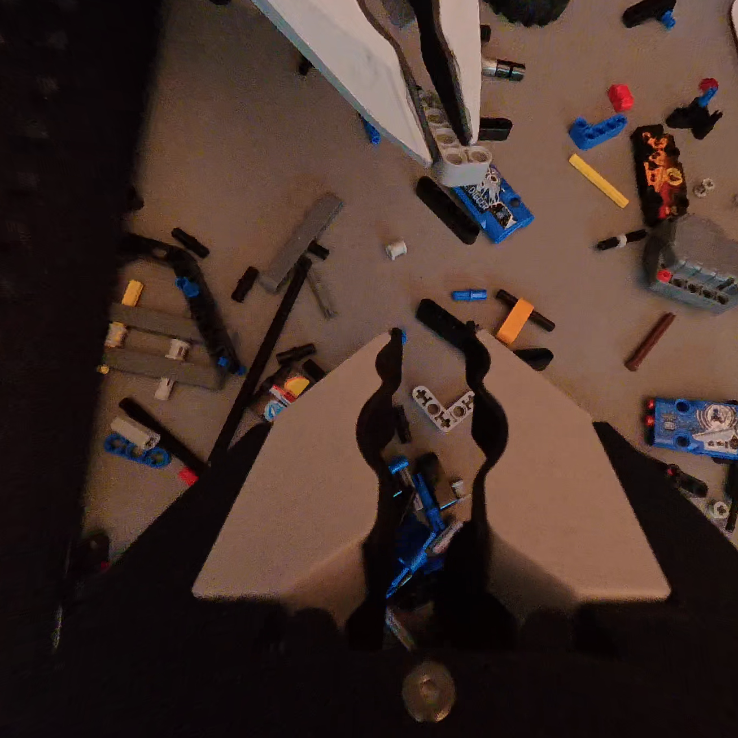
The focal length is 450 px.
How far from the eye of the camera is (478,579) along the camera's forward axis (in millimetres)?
171

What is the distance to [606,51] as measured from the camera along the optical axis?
257 millimetres

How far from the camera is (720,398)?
0.200 metres

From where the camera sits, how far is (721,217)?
229 mm

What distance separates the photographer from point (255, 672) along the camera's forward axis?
0.053m

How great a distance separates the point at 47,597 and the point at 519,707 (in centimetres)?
16.9

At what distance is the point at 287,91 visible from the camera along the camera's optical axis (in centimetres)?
23.7

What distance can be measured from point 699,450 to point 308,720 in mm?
204

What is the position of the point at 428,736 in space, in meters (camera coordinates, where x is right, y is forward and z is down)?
(0.007, 0.045, 0.037)

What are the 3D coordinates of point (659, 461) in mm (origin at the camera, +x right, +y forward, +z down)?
(126, 178, 40)

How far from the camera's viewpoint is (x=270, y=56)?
243mm

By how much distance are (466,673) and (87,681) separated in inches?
1.74

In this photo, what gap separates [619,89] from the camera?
0.240m

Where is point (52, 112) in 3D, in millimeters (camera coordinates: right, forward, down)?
(-120, 201, -100)

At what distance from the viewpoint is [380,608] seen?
16.9 centimetres

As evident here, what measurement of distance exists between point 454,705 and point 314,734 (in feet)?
0.049
